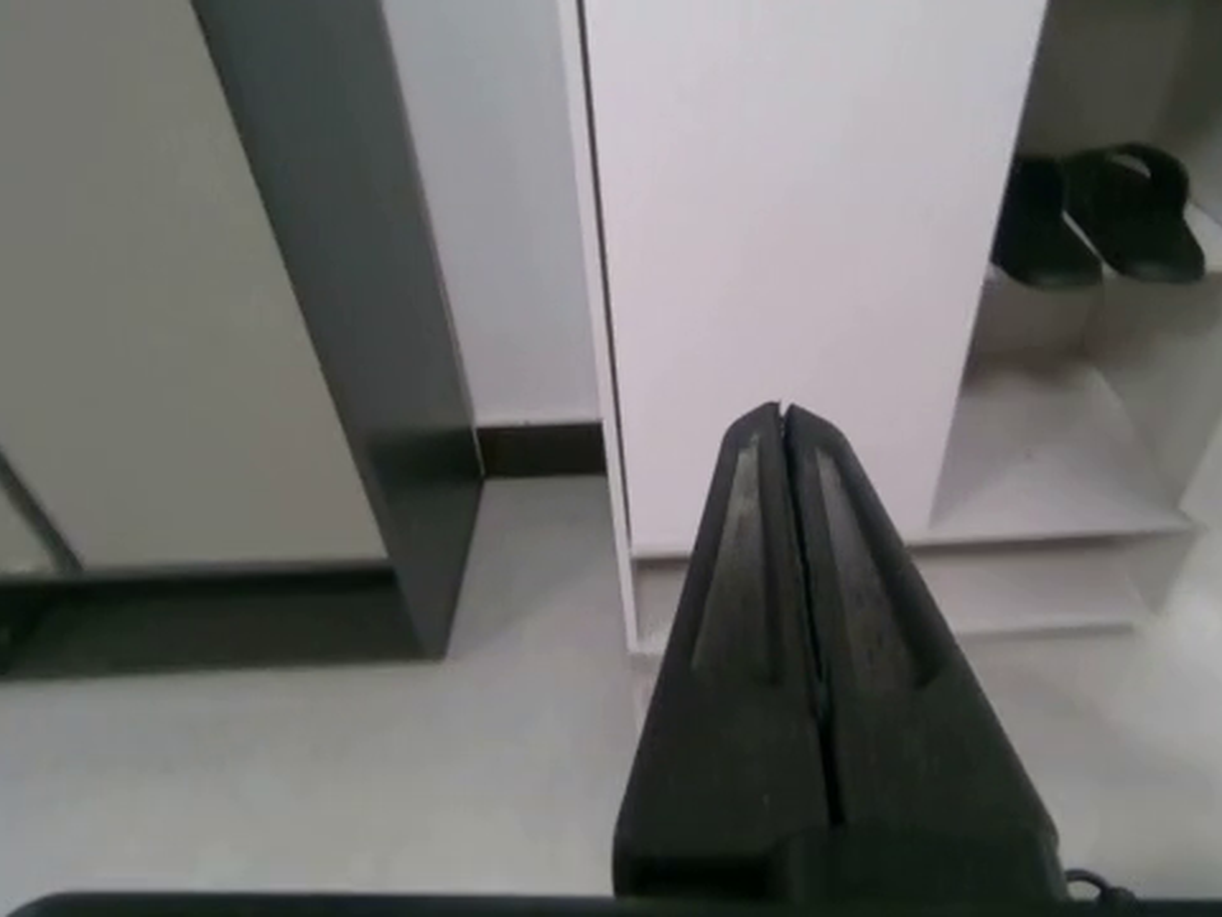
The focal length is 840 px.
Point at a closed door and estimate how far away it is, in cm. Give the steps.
Position in the image: (810, 230)
Edges: (612, 277), (983, 277)
Apparent span = 983 − 612 = 371 px
True span ≈ 21.4 cm
Depth = focal length × true span / apparent span = 840 × 21.4 / 371 = 48.5 cm
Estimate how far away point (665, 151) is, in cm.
42.1
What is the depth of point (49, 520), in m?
0.560
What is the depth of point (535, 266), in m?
0.728
